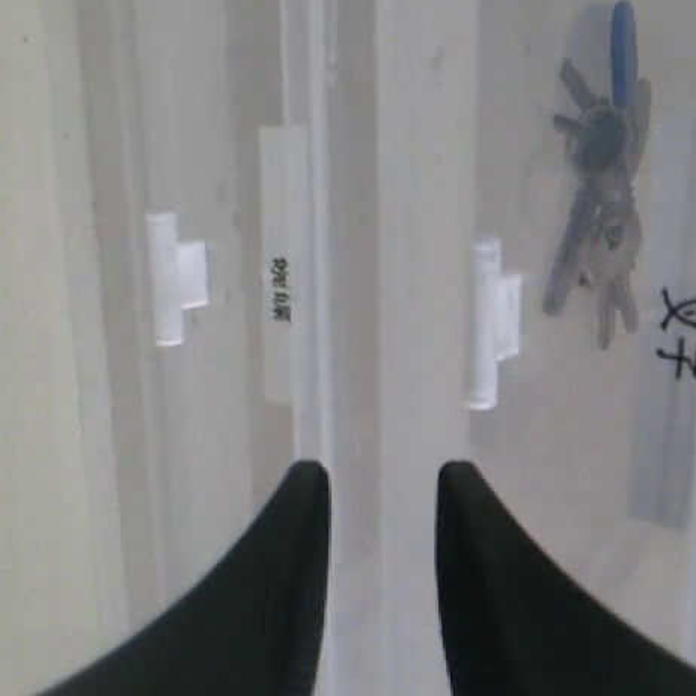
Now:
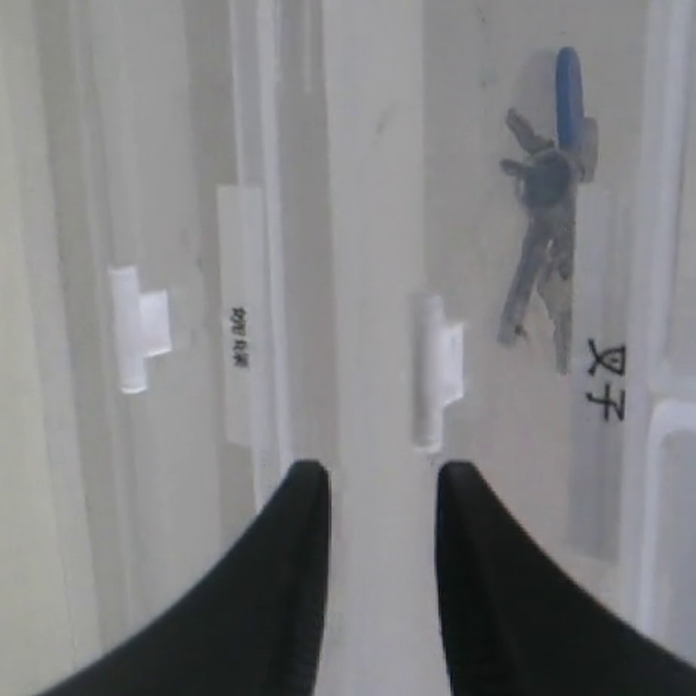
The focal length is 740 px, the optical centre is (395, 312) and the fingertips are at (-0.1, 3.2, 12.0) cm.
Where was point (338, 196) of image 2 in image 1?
[387, 143]
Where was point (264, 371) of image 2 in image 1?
[305, 326]
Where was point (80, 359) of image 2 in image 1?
[114, 309]
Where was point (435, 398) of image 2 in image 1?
[488, 353]
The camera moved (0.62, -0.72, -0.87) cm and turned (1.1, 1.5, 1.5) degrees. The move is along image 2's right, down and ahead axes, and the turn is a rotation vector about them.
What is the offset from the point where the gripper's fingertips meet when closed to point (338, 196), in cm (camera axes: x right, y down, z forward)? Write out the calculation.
In image 1: (387, 143)
Lens distortion: small
Corrected for the turn = (387, 143) rotated by (-1.1, -1.5, -1.5) degrees = (363, 158)
Shift in y = 158 - 196 = -38 px
Pixels from centre = 158 - 312 = -154 px
Depth = (focal length * move down - pixels from centre * move ahead) / shift = (740 * (-0.72) - (-154) * (-0.87)) / (-38) = (-532.8 - 133.98) / (-38) = -666.78 / (-38) = 17.5 cm
Right of the camera = (x - centre x) * depth / focal length = (338 - 395) * 17.5 / 740 = -1.3 cm
Down from the camera = (y - centre y) * depth / focal length = (196 - 312) * 17.5 / 740 = -2.7 cm
From the fingertips = (right, down, depth) - fingertips = (-1.3, -2.7, 17.5) - (-0.1, 3.2, 12.0) = (-1.2, -5.9, 5.5) cm
If I closed now, would that point be between the fingertips? no
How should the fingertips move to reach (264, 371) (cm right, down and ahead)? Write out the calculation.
In image 1: (305, 326)
Lens distortion: small
Corrected for the turn = (305, 326) rotated by (-1.1, -1.5, -1.5) degrees = (286, 343)
Shift in y = 343 - 371 = -28 px
Pixels from centre = 343 - 312 = 31 px
Depth = (focal length * move down - pixels from centre * move ahead) / shift = (740 * (-0.72) - 31 * (-0.87)) / (-28) = (-532.8 - (-26.97)) / (-28) = -505.83 / (-28) = 18.1 cm
Right of the camera = (x - centre x) * depth / focal length = (264 - 395) * 18.1 / 740 = -3.2 cm
Down from the camera = (y - centre y) * depth / focal length = (371 - 312) * 18.1 / 740 = 1.4 cm
From the fingertips = (right, down, depth) - fingertips = (-3.2, 1.4, 18.1) - (-0.1, 3.2, 12.0) = (-3.1, -1.8, 6.1) cm
If I closed now, would that point be between the fingertips? no
